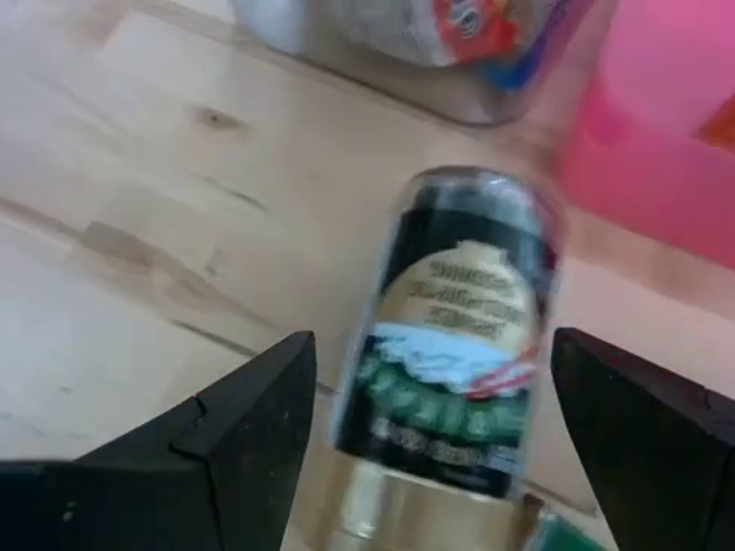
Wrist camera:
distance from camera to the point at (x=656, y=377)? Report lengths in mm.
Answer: 77 mm
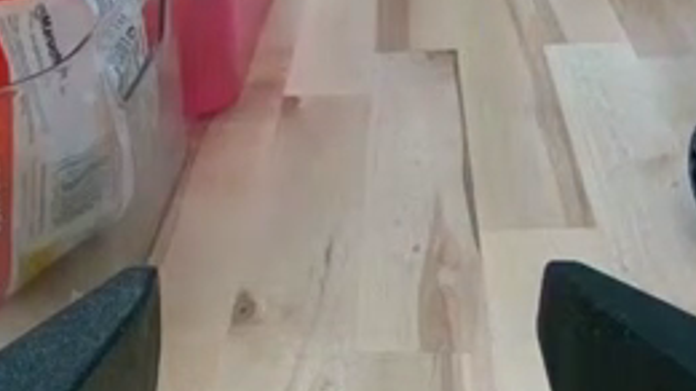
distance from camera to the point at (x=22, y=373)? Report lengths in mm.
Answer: 74 mm
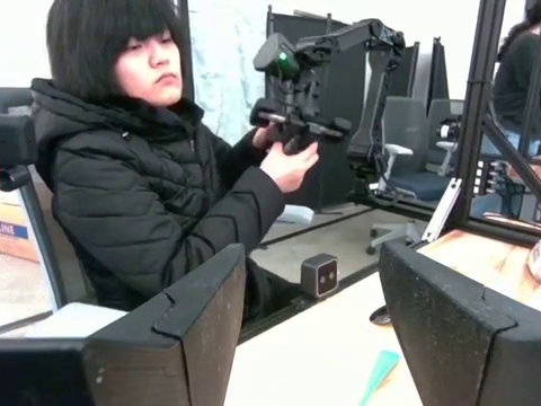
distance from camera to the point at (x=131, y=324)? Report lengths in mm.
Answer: 64 mm
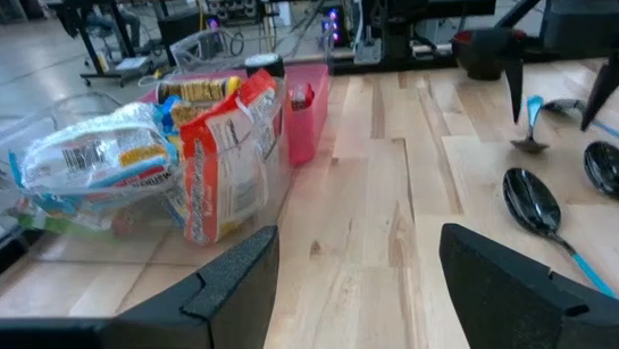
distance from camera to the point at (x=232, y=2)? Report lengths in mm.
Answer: 3452 mm
